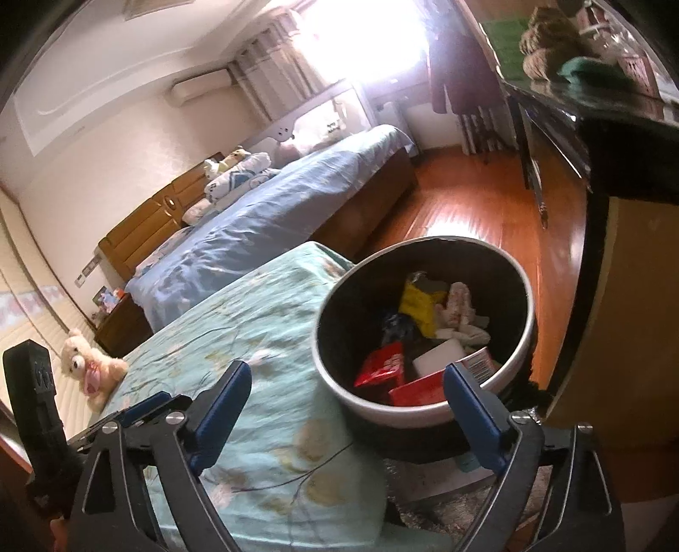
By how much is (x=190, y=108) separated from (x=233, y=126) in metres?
0.668

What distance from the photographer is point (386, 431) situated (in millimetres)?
175

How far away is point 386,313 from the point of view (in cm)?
31.0

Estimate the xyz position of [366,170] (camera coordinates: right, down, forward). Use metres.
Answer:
(0.109, -0.630, 1.254)

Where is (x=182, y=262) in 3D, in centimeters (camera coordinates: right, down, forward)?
(-52.9, -9.7, 73.2)

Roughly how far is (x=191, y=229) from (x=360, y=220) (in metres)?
1.718

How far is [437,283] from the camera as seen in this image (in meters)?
0.287

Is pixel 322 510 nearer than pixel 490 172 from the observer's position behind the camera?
Yes

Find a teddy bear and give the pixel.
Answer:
[91, 367]

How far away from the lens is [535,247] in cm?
85.0

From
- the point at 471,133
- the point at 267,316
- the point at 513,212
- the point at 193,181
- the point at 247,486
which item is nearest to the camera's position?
the point at 247,486

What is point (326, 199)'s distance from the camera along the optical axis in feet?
3.434

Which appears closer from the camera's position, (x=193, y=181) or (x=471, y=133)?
(x=471, y=133)

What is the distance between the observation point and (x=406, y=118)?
212.3 centimetres

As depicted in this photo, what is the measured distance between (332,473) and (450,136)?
106.01 inches

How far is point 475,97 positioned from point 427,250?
76.29 inches

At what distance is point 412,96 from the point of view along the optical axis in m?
1.919

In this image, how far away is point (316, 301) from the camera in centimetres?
34.4
